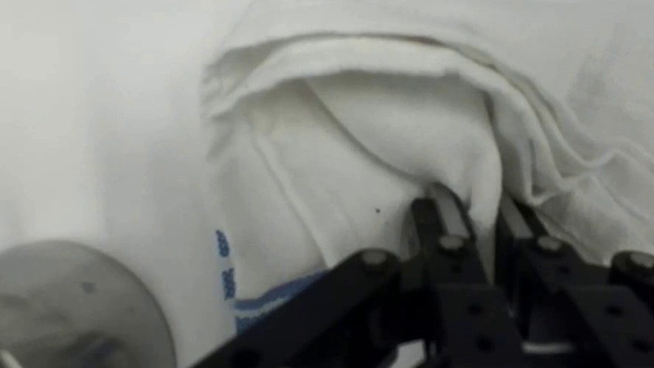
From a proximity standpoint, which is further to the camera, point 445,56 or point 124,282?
point 124,282

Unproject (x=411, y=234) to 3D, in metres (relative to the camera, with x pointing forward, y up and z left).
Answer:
(0.164, -0.015, -0.026)

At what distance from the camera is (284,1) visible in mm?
162

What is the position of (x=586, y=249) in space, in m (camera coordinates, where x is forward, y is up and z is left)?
(0.160, -0.020, -0.079)

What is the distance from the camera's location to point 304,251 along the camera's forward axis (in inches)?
7.25

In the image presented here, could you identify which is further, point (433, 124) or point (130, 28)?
point (130, 28)

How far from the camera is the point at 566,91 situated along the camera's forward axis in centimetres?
16.3

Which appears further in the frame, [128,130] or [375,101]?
[128,130]

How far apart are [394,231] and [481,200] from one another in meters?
0.034

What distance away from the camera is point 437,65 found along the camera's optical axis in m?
0.156

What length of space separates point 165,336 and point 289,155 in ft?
0.268

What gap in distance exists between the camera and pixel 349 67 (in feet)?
0.524

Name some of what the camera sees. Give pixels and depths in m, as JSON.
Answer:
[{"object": "towel", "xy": [366, 144], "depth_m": 0.170}, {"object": "pot", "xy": [79, 314], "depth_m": 0.168}]

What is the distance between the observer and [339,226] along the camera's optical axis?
179mm

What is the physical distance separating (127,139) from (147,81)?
0.022 meters

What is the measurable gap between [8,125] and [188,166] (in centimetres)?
6.9

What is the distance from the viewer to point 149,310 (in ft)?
0.648

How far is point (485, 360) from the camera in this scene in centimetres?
8.4
